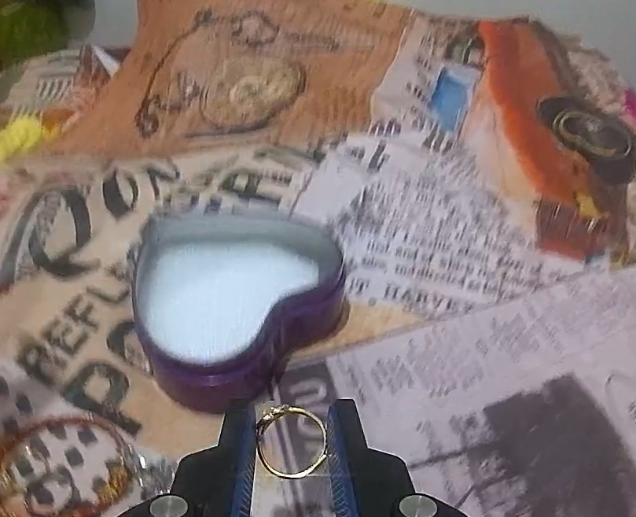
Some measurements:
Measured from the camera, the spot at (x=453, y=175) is 40.9 centimetres away.
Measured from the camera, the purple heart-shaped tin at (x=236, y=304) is 21.5 centimetres away.
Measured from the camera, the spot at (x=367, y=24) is 67.8 centimetres away.
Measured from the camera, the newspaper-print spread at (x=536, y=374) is 20.6 centimetres away.
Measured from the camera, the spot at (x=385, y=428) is 18.5 centimetres away.
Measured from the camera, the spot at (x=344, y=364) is 21.5 centimetres away.
